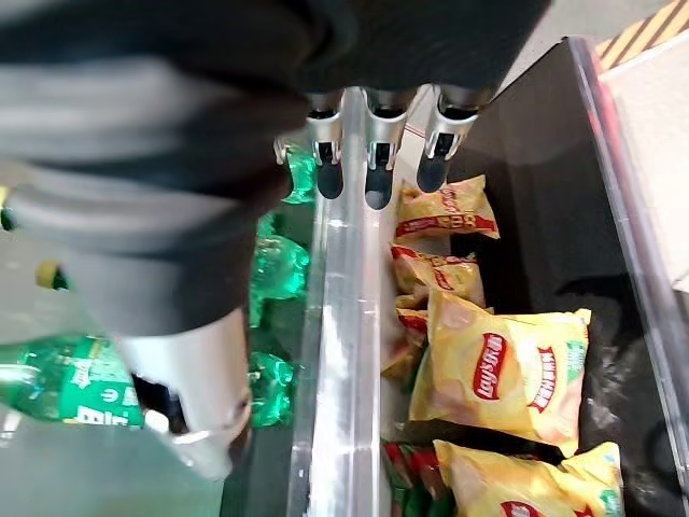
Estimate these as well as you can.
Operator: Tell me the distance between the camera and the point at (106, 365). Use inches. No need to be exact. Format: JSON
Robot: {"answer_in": 9}
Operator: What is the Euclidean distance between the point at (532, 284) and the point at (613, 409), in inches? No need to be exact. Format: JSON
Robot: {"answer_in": 7}
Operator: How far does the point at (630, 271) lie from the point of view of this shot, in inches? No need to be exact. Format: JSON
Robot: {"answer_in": 15}
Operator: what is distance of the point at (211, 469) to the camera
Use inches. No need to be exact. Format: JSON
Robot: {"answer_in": 3}
